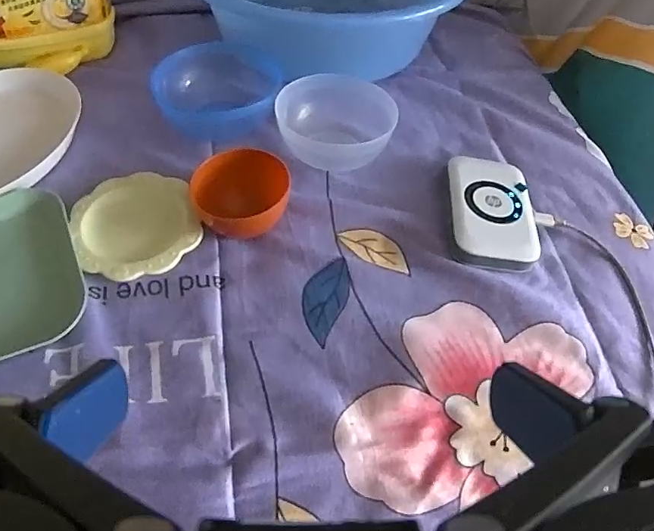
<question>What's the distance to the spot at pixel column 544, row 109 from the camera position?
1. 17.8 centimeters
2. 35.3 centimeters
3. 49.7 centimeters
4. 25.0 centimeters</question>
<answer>3. 49.7 centimeters</answer>
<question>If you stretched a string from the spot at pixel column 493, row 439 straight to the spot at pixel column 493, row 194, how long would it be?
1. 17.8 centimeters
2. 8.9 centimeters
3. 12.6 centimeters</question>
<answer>1. 17.8 centimeters</answer>
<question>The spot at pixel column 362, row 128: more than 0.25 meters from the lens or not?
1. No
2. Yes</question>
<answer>2. Yes</answer>
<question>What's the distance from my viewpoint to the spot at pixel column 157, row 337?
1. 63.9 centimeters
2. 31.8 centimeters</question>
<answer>2. 31.8 centimeters</answer>
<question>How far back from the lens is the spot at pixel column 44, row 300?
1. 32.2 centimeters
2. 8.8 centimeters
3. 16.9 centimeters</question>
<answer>1. 32.2 centimeters</answer>
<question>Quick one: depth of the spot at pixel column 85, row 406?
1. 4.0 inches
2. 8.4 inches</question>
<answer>1. 4.0 inches</answer>
